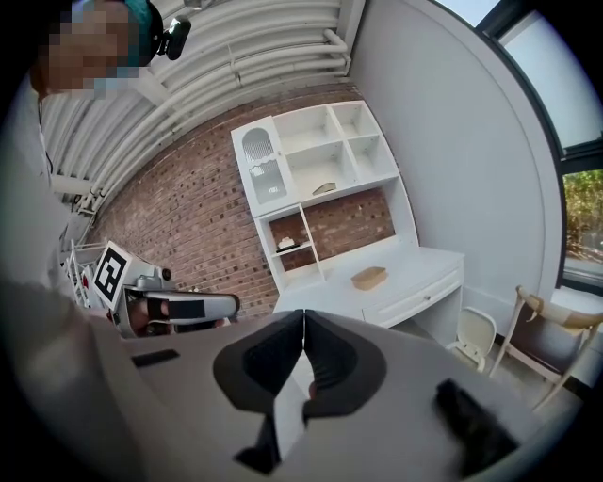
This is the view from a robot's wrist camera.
**Using depth, how far is the spot at (418, 257) from the spot at (246, 215)? (in millimetres) Reply in plain English.**
They're about 1284 mm apart.

**Please estimate how far the spot at (316, 241) lies from the spot at (269, 258). (in millimetres) Reply in plain English.**
~452 mm

**which is deeper the spot at (316, 241) or the spot at (269, 258)
Reply in plain English.**
The spot at (316, 241) is the more distant one.

**what is distance of the spot at (350, 252) to the camera
(in millimetres) Reply in plain English.**
I'd estimate 1083 mm.

**From the camera, how far is the spot at (203, 201)? (in millimetres) Reply in plain English.**
That's 1131 mm.

**What's the distance from my viewpoint to the spot at (246, 215)? (in millimetres) Reply in plain English.**
Looks like 1143 mm.

